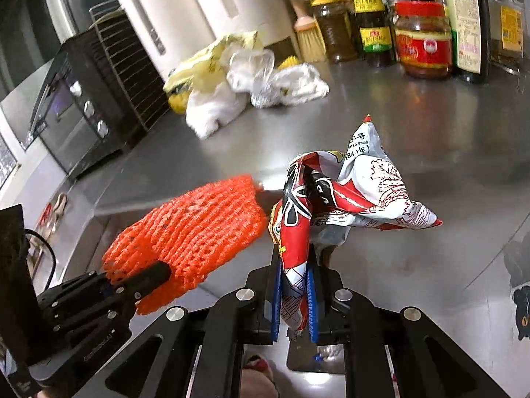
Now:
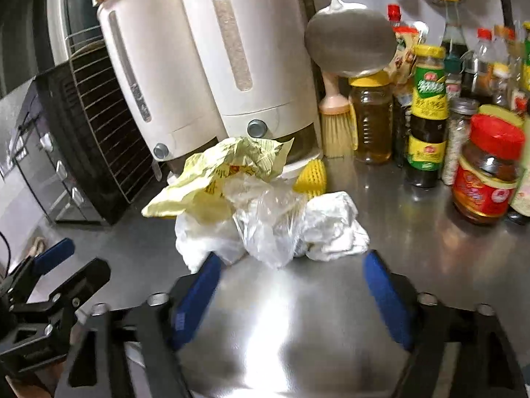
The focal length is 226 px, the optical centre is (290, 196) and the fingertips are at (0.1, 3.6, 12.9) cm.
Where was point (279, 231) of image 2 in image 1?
[258, 77]
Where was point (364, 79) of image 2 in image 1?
out of view
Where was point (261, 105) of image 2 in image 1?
[247, 26]
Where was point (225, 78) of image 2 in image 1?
[219, 13]
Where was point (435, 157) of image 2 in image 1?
[381, 39]
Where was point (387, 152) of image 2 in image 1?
[352, 52]
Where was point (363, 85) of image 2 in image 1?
[320, 3]
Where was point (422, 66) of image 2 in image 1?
out of view
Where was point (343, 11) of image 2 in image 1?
out of view
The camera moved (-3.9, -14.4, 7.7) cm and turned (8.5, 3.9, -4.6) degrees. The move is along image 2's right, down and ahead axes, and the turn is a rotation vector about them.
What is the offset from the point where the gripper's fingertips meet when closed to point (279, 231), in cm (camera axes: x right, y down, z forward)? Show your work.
Match in image 1: (258, 77)
Lens distortion: too large to triangulate
Depth: about 18.4 cm
Right of the camera = (x - centre x) * depth / focal length = (279 - 290) * 18.4 / 226 = -0.9 cm
Down from the camera = (y - centre y) * depth / focal length = (231 - 196) * 18.4 / 226 = 2.8 cm
From the fingertips = (right, down, depth) - fingertips = (-0.9, 2.8, 18.4) - (0.1, 3.6, 12.9) = (-1.0, -0.8, 5.5) cm
Between the fingers? no
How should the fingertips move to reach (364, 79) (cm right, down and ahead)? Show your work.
Match in image 1: out of view, so can't triangulate
Depth: about 25.8 cm
Right of the camera: about 9.7 cm
Down from the camera: about -15.5 cm
From the fingertips = (right, down, depth) - fingertips = (9.7, -15.5, 25.8) - (0.1, 3.6, 12.9) = (9.6, -19.1, 12.9) cm
Between the fingers? no
